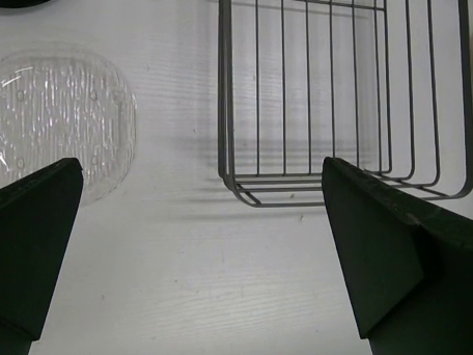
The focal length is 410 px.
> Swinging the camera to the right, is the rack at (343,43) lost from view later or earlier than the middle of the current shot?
later
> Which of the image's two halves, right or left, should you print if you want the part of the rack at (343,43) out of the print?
left
